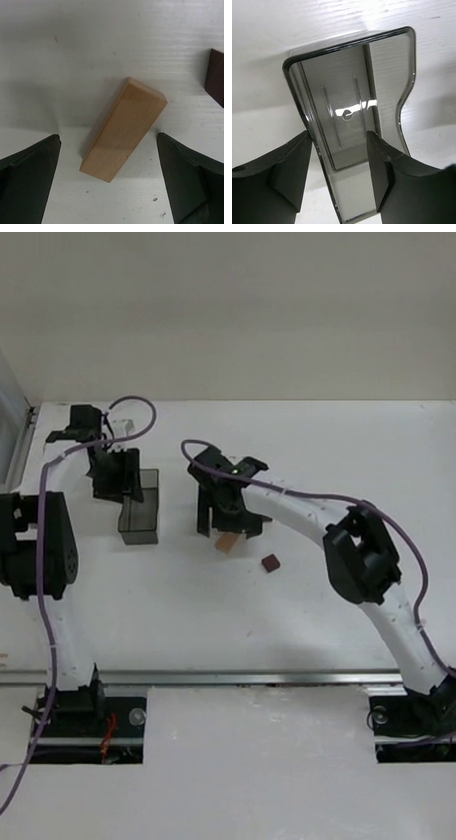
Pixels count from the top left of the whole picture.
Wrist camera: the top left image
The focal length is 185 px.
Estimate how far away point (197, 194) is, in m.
0.076
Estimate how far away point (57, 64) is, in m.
0.127
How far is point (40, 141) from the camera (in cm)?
12.3
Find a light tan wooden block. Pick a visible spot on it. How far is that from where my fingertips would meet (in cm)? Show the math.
Where the fingertips would meet: at (108, 137), depth: about 14.9 cm
Light tan wooden block: at (123, 130), depth: about 13.5 cm
Forward = object depth - fingertip depth = 13.5 - 14.9 = -1.4 cm
Right of the fingertips: about 1.2 cm
Down from the fingertips: about -0.6 cm
Distance = sqrt(forward^2 + right^2 + down^2) = sqrt((-1.4)^2 + 1.2^2 + (-0.6)^2) = 1.9 cm
